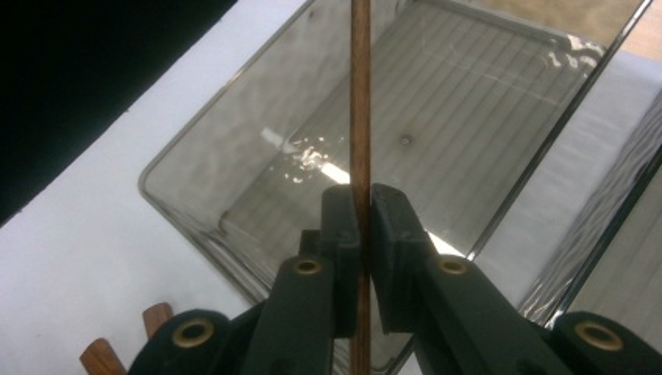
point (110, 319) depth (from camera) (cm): 23.5
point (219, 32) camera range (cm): 32.8
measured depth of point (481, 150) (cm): 21.7
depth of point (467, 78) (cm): 24.0
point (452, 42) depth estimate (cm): 25.5
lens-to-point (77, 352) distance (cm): 23.1
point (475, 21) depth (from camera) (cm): 25.7
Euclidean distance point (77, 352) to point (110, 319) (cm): 2.9
